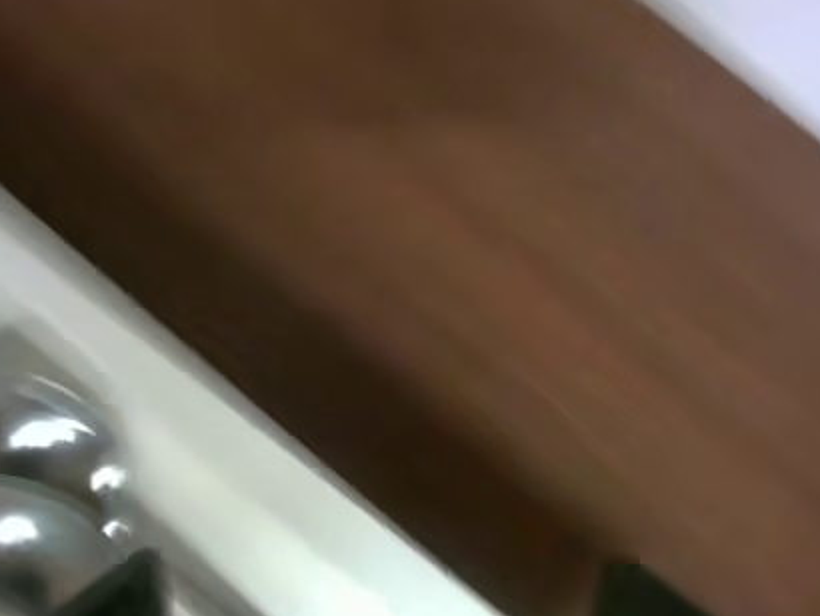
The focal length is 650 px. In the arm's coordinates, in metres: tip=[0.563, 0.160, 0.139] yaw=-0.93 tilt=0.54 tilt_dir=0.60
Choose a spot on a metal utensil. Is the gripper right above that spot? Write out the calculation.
Metal utensil: pixel (21, 545)
Where the gripper would land: (368, 484)
Error right in the image ≈ -0.121 m
Error up in the image ≈ -0.021 m
Image right, in the arm's axes = (cos(yaw), sin(yaw)) = (cos(-0.93), sin(-0.93)) = (0.598, -0.802)
Image up, in the arm's axes = (-sin(yaw), cos(yaw)) = (0.802, 0.598)
Move = error right · image right + error up · image up = -0.121 · (0.598, -0.802) + (-0.021) · (0.802, 0.598) = (-0.089, 0.084) m
New position = tip + move = (0.563, 0.160) + (-0.089, 0.084) = (0.474, 0.244) m
Length of the move = √((-0.089)² + 0.084²) = 0.122 m
Lined up (within 0.02 m)? 0.122 ≥ 0.02, so no
